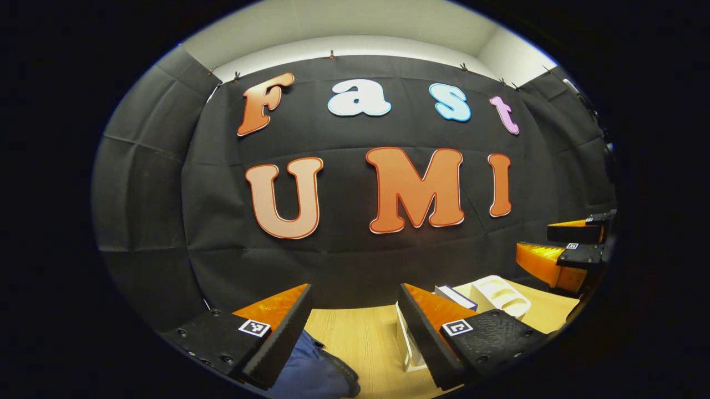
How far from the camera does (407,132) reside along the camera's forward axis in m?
0.560

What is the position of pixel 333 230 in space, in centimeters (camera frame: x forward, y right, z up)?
(59.1, -7.2, -9.6)

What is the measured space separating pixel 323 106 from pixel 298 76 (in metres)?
0.243

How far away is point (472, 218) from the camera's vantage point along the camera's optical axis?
0.586 m

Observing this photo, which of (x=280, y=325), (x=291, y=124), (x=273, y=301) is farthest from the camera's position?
(x=291, y=124)

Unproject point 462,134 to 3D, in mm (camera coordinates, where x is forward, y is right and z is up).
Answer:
(566, 434, 322)

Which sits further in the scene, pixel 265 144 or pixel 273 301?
pixel 265 144

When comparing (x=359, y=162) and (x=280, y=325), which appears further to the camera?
(x=359, y=162)

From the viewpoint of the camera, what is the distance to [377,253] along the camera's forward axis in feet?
2.011

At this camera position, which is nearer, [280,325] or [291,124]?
[280,325]

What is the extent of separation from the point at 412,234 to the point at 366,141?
400mm

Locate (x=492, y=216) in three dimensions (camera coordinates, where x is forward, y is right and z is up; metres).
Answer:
(0.567, 0.562, -0.054)

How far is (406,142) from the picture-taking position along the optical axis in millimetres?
561

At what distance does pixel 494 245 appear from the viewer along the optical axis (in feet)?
1.831

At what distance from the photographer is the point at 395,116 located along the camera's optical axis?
557 mm

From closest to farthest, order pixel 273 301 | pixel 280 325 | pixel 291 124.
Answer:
pixel 280 325 → pixel 273 301 → pixel 291 124

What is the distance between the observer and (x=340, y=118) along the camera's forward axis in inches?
21.60

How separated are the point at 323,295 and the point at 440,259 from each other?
1.656ft

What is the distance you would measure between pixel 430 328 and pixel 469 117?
33.07 inches

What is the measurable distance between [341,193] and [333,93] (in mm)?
439

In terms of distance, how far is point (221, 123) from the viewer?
0.522m

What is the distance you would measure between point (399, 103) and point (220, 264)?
102.5 cm

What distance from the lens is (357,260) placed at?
0.616m
